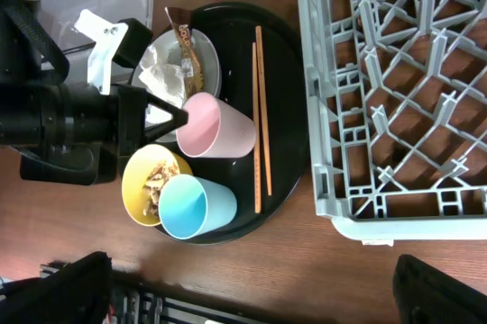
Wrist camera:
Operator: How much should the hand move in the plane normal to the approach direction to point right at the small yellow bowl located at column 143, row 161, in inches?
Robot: It's 6.7 in to the left and 4.7 in down in the gripper's frame.
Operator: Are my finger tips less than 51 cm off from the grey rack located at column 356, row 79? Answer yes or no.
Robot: yes
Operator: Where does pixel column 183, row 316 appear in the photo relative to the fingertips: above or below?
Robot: Pixel column 183, row 316 appears below the fingertips in the photo.
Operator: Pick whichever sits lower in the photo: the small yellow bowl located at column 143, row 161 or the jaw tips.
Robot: The jaw tips are lower in the photo.
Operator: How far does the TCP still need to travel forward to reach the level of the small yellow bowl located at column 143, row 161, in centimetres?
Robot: Roughly 34.5 cm.
